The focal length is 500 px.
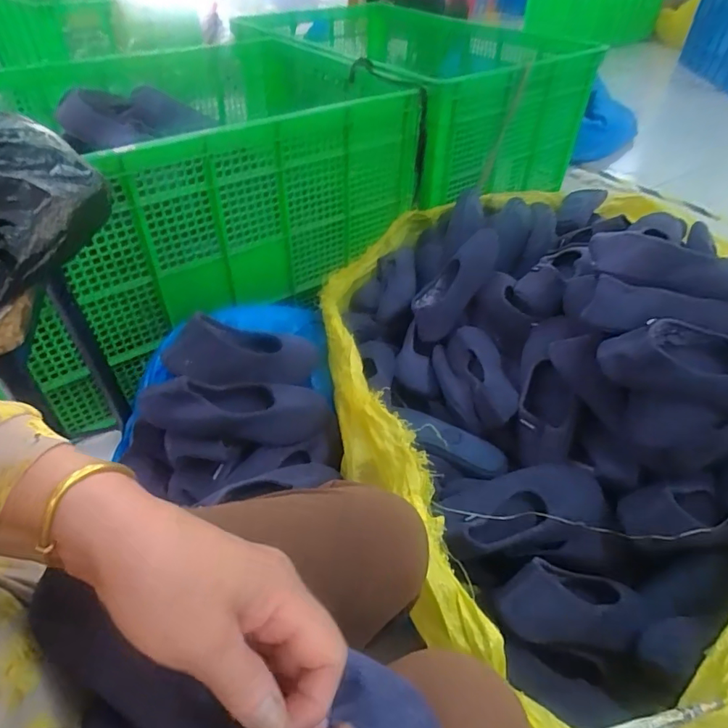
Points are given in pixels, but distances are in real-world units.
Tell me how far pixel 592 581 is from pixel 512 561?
0.101 m

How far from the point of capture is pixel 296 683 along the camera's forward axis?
0.232 metres

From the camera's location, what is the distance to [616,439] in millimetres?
711

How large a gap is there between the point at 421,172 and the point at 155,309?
0.744m

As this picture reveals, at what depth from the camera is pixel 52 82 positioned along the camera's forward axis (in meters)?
1.223

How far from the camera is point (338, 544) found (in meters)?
0.400

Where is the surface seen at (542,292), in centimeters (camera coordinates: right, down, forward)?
(30.9, -12.4, 86.4)

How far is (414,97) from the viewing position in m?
1.115

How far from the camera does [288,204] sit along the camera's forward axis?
1.057m

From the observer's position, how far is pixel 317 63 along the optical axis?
58.77 inches

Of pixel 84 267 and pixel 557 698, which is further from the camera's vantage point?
pixel 84 267

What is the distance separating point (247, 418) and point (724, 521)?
25.31 inches

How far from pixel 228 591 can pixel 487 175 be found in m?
1.393

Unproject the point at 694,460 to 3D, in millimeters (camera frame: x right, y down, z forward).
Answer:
(447, 131, 672)

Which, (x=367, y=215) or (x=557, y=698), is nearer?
(x=557, y=698)

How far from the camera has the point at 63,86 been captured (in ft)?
4.012

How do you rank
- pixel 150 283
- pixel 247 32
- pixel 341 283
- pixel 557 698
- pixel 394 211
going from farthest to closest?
pixel 247 32
pixel 394 211
pixel 341 283
pixel 150 283
pixel 557 698

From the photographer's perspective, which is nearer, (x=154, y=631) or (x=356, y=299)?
(x=154, y=631)

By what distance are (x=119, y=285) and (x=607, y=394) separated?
0.855m

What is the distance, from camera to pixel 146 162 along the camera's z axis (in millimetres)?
845

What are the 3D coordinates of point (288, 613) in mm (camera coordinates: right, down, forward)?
(-34, 113, 224)

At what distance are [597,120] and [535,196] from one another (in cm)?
130.2

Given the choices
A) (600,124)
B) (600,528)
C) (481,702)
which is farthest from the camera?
(600,124)
